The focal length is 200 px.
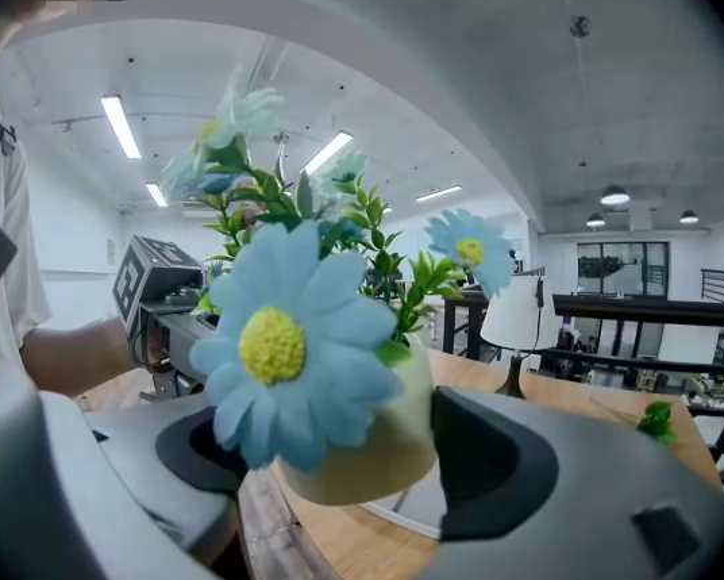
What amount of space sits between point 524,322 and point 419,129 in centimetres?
364.6

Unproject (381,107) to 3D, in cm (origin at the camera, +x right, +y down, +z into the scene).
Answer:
(30.4, -256.9, 227.7)

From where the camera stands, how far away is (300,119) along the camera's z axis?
7.848 ft

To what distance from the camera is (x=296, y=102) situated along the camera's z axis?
201.9 centimetres

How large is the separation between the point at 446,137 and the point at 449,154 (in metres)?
0.64

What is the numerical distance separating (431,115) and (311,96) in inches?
79.26

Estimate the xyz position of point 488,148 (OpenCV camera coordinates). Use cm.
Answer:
(104.6, -114.7, 131.0)

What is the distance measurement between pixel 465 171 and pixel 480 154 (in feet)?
10.95

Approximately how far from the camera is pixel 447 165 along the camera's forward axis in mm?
3931

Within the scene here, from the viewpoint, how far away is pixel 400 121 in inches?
101.50

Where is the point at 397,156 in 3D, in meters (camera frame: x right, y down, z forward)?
(0.744, -2.689, 3.625)

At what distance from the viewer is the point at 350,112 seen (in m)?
2.37

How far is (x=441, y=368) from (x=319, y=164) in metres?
3.04

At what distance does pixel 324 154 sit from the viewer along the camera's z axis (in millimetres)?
2380

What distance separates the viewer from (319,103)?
83.20 inches

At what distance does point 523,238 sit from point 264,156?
17.950ft

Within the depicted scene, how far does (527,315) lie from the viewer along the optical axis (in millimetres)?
404

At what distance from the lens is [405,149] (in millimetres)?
3374
